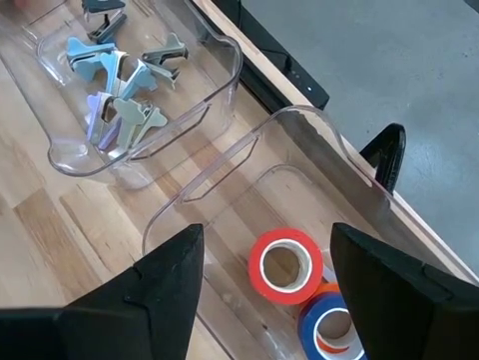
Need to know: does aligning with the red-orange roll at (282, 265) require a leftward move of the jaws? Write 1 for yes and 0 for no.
0

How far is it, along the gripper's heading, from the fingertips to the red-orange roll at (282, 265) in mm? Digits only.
166

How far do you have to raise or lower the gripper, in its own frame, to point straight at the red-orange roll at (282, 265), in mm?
down by 130

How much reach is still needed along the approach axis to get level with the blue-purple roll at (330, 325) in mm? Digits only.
125

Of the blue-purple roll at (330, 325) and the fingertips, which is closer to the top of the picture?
the fingertips

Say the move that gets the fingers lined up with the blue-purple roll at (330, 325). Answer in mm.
right by 69 and down by 164

